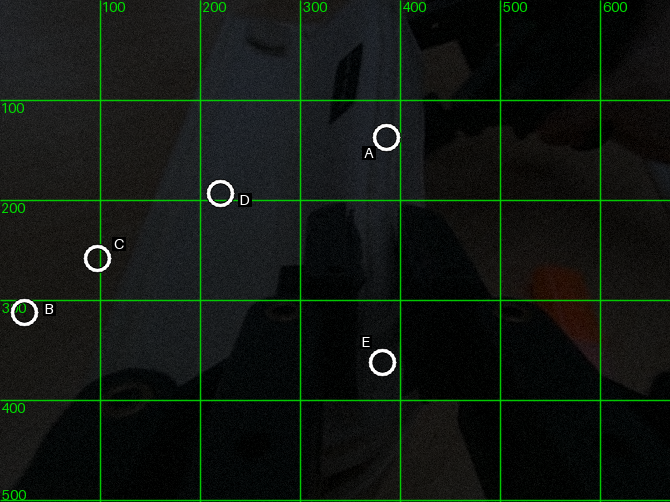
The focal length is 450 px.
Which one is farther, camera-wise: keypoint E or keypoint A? Keypoint A.
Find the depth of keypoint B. 15.9 centimeters.
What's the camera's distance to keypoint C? 17.8 centimeters.
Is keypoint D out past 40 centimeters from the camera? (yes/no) No.
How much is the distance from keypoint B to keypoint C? 3.1 centimeters.
